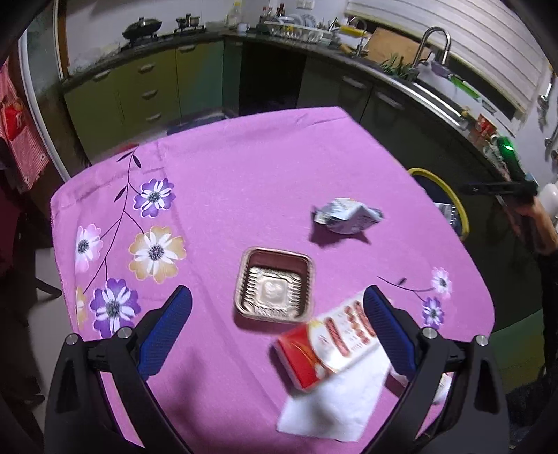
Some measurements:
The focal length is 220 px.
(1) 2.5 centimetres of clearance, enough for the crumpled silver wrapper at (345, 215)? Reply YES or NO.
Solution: NO.
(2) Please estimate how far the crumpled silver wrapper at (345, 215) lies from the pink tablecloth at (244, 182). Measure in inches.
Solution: ~5.7 inches
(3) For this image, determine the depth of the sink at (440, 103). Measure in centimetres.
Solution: It's roughly 71.8 centimetres from the lens.
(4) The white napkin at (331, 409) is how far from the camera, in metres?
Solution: 0.148 metres from the camera.
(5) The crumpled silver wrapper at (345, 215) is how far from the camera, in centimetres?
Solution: About 23.2 centimetres.
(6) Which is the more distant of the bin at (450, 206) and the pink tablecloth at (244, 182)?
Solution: The bin is the more distant one.
